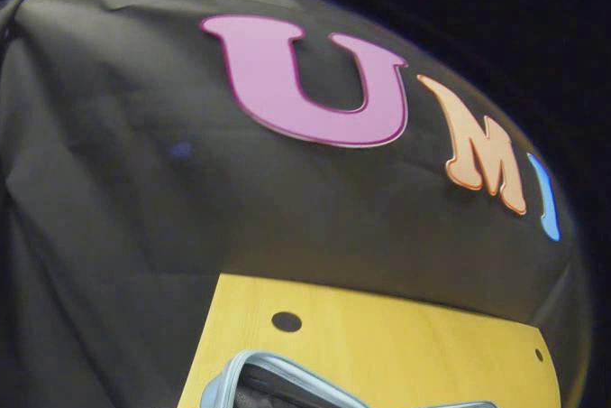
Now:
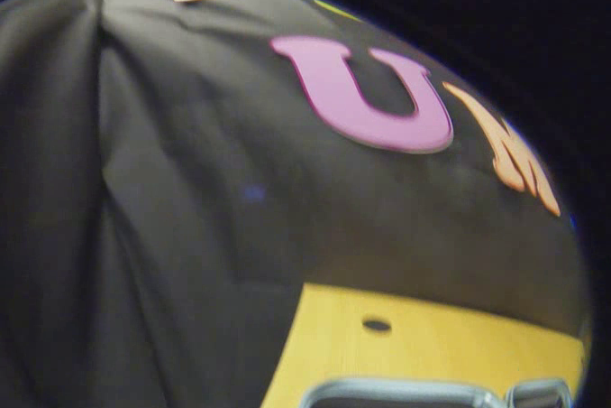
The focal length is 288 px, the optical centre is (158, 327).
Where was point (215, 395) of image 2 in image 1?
[146, 374]
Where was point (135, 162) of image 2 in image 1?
[39, 163]
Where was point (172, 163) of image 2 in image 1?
[78, 162]
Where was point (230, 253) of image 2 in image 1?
[142, 247]
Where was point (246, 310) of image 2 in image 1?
[163, 299]
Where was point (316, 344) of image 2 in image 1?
[231, 337]
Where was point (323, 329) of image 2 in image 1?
[236, 320]
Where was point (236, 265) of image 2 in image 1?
[149, 259]
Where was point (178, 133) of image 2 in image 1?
[84, 128]
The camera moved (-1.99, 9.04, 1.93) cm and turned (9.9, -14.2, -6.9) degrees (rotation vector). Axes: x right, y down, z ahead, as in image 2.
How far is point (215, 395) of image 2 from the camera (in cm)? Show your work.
Match in image 1: (146, 374)
Lens distortion: too large to triangulate
Depth by eye ≈ 78.3 cm
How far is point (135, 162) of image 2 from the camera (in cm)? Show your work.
Match in image 1: (39, 163)
Lens distortion: too large to triangulate
Depth by eye ≈ 46.3 cm
